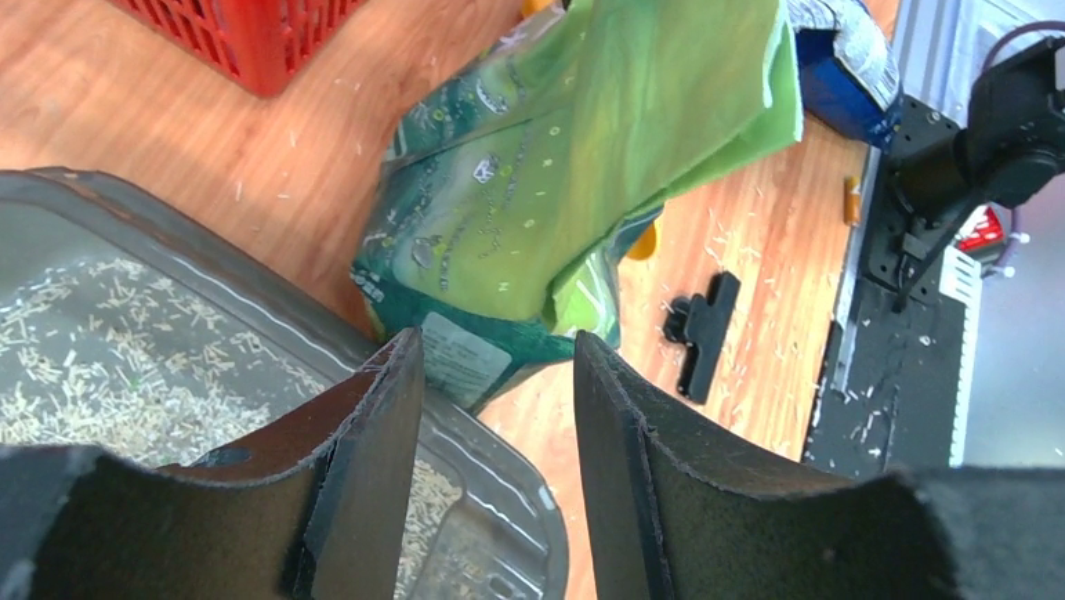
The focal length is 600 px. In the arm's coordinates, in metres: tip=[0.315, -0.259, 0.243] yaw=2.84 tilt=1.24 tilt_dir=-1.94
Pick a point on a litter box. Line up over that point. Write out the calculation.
Litter box: at (102, 331)
Spot straight below the gripper: (420, 427)
Gap right in the image ≈ -0.182 m
Gap up in the image ≈ 0.045 m
Image right, in the arm's axes = (cos(yaw), sin(yaw)) = (cos(2.84), sin(2.84)) = (-0.955, 0.297)
Image up, in the arm's axes = (-sin(yaw), cos(yaw)) = (-0.297, -0.955)
Move = gap right × image right + gap up × image up = -0.182 × (-0.955, 0.297) + 0.045 × (-0.297, -0.955) = (0.160, -0.097) m
New position = tip + move = (0.315, -0.259) + (0.160, -0.097) = (0.475, -0.356) m
Length of the move = √(0.160² + (-0.097)²) = 0.187 m
Lined up before moving (within 0.02 m)? 0.187 ≥ 0.02, so no
